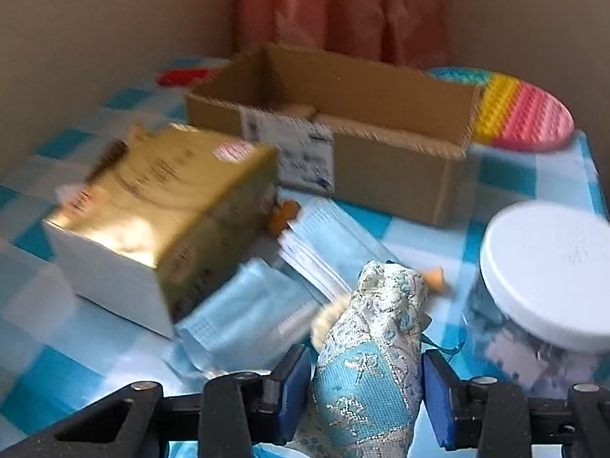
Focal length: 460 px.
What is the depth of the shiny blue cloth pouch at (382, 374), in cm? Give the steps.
Physical size ≈ 2.9 cm
Edge pixels: (316, 362), (420, 382)
Size in the image = √((420 − 316)² + (382 − 362)²) = 106 px
Distance from the camera = focal length × physical size / size in the image = 460 × 2.9 / 106 = 12.6 cm
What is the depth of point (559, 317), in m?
0.194
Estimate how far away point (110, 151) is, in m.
0.286
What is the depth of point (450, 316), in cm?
28.5
